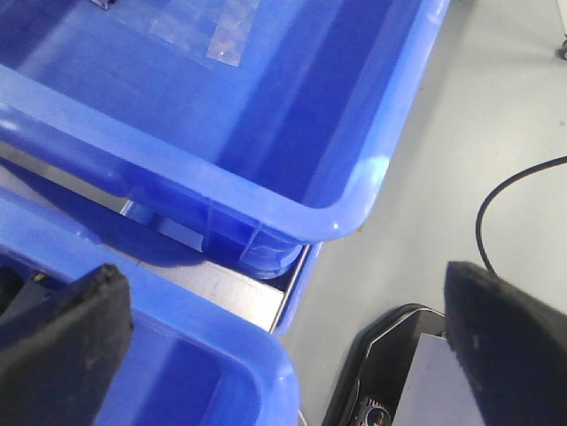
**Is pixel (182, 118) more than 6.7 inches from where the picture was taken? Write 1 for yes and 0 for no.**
1

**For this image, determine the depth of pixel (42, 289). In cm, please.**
Roughly 26.1 centimetres

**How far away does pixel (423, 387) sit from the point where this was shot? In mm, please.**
Roughly 463 millimetres

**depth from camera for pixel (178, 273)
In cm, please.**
Roughly 29.7 centimetres

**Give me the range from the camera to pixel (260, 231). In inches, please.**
Roughly 8.2 inches

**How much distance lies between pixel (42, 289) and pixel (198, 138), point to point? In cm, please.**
Roughly 14.9 centimetres

